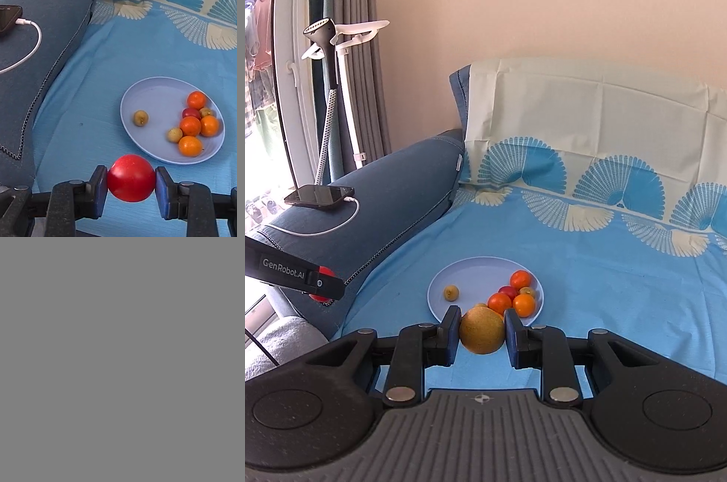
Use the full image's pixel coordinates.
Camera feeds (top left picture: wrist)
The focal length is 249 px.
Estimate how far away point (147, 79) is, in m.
0.49
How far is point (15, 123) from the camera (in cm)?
32.5
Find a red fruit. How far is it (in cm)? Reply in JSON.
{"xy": [191, 113], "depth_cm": 45.2}
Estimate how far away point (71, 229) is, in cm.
6.8
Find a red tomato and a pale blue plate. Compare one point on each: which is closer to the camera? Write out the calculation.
Red tomato: pixel (131, 182), depth ≈ 12.8 cm
Pale blue plate: pixel (139, 97), depth ≈ 47.2 cm
Compare the depths: 12.8 < 47.2
Answer: red tomato
